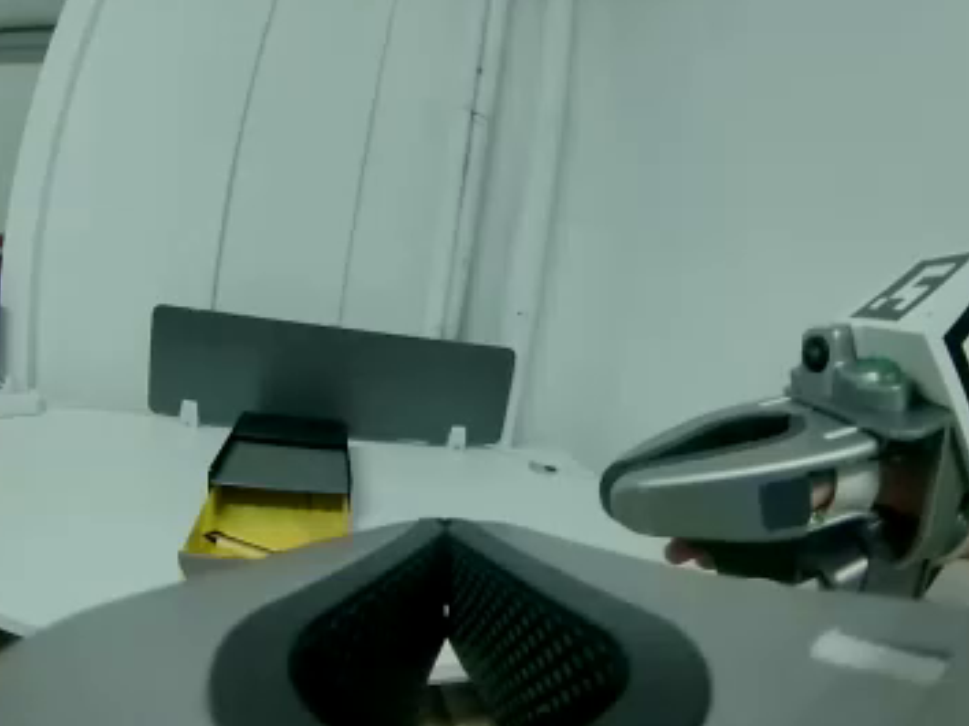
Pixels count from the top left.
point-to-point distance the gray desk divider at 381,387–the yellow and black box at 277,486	15.2 inches
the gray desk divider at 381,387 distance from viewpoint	35.4 inches
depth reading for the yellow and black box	21.1 inches
